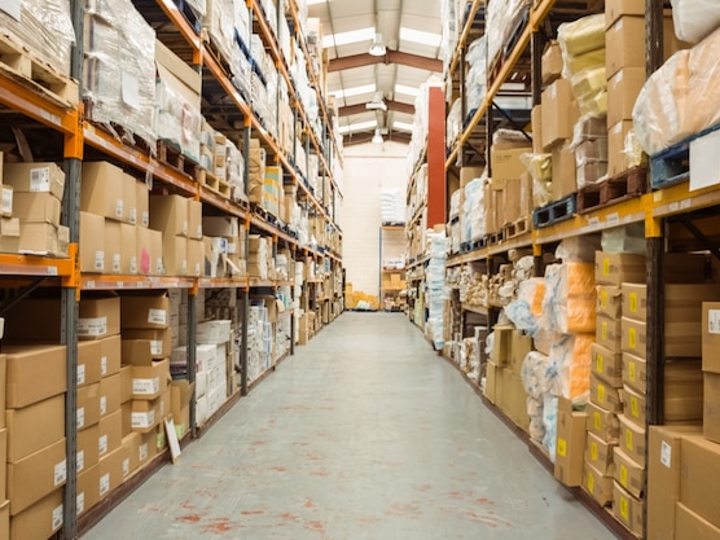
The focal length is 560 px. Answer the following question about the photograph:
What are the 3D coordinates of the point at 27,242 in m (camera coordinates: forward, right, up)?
(2.34, -1.38, 0.11)

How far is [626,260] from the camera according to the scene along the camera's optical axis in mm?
2877

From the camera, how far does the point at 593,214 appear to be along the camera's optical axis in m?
3.14

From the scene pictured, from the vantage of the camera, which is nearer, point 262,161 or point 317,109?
point 262,161

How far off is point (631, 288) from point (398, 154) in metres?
21.4

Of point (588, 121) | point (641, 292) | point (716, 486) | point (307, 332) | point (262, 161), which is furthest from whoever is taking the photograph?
point (307, 332)

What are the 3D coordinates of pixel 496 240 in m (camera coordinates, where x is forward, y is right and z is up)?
(5.51, 1.34, 0.29)

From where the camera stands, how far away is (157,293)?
4068 millimetres

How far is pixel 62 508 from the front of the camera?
2.55m

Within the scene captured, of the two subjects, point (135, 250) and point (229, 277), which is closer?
point (135, 250)

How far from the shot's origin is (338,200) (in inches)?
731

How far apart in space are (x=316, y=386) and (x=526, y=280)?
10.0 feet

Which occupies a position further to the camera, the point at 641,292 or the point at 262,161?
the point at 262,161

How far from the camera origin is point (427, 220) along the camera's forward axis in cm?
1090

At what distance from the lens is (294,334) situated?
9.65 m

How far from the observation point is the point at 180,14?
3.80 meters

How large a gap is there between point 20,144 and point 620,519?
3.47 m

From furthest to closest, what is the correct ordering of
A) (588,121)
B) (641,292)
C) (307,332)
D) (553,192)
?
(307,332)
(553,192)
(588,121)
(641,292)

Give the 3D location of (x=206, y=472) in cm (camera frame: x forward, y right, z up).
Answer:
(361, -98, -129)

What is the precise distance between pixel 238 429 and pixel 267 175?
3.56 metres

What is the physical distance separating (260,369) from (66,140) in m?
4.63

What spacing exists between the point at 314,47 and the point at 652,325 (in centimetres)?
1029

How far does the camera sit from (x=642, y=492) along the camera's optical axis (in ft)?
8.18
